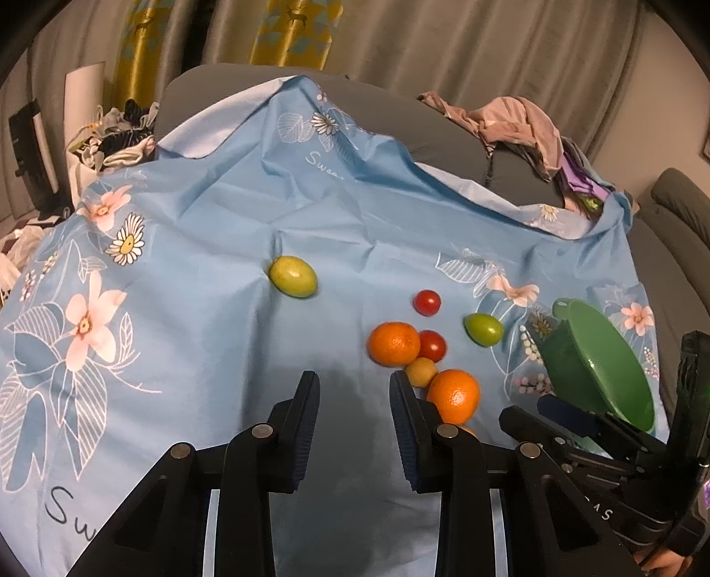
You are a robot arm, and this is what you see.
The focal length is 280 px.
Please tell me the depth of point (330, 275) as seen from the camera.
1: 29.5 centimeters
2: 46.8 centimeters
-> 1
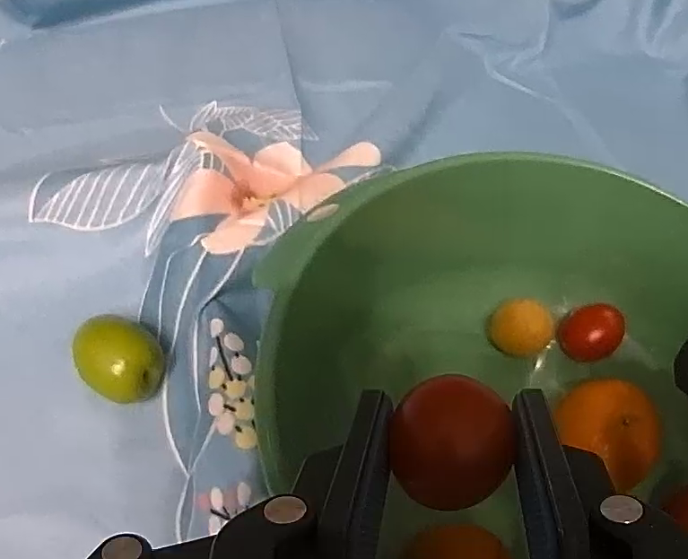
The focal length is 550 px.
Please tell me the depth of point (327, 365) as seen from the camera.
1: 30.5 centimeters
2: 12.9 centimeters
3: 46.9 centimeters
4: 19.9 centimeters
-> 4
